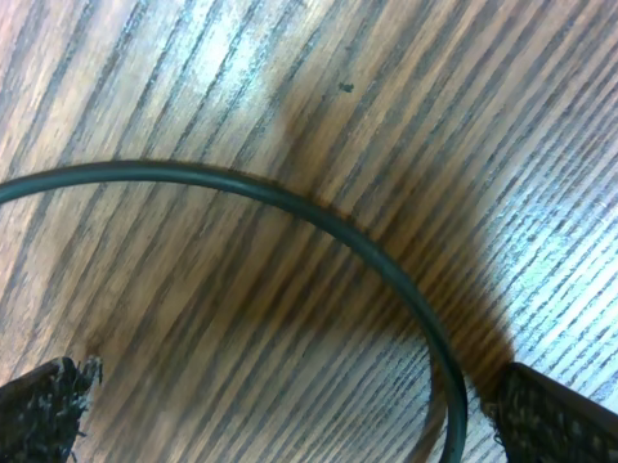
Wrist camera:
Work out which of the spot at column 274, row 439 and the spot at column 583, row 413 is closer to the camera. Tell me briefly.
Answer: The nearer one is the spot at column 583, row 413.
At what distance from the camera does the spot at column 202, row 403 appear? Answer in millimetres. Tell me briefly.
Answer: 105 millimetres or so.
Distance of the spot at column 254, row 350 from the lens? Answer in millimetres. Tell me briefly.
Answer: Roughly 99 millimetres from the viewpoint.
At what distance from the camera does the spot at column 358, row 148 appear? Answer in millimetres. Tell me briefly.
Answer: That's 84 millimetres.
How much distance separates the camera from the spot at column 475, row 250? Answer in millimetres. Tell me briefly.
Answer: Roughly 89 millimetres from the viewpoint.
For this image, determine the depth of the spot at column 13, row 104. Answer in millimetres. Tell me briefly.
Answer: It's roughly 85 millimetres from the lens.
